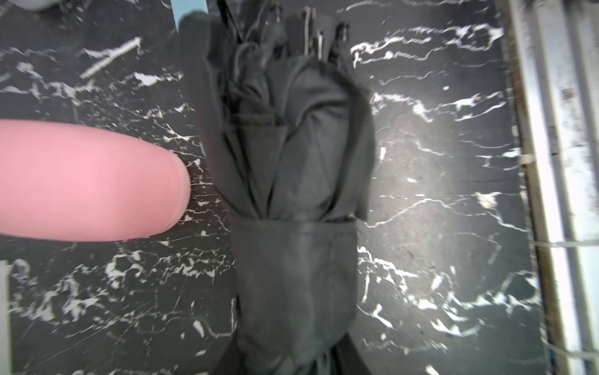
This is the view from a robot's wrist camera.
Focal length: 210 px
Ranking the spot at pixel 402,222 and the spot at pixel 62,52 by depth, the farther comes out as the spot at pixel 62,52.
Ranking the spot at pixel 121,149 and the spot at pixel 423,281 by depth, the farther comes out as the spot at pixel 423,281.
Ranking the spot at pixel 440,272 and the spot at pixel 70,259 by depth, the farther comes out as the spot at pixel 70,259.
